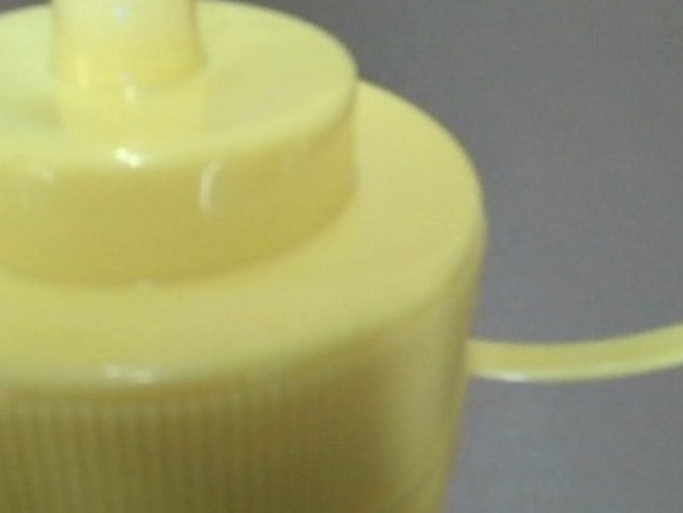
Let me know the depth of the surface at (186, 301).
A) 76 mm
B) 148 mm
A)
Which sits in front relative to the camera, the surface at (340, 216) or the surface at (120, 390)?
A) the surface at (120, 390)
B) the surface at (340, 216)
A)
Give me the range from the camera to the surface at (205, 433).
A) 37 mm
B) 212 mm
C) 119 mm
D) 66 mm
D)
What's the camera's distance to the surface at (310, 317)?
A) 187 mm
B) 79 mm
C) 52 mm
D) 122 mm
B)
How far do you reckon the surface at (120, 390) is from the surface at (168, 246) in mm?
19 mm
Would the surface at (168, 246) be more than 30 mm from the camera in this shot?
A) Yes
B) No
A)
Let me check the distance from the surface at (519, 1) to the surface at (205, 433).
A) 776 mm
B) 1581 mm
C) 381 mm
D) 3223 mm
C)
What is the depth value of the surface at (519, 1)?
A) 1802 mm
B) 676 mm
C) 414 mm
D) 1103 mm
C)
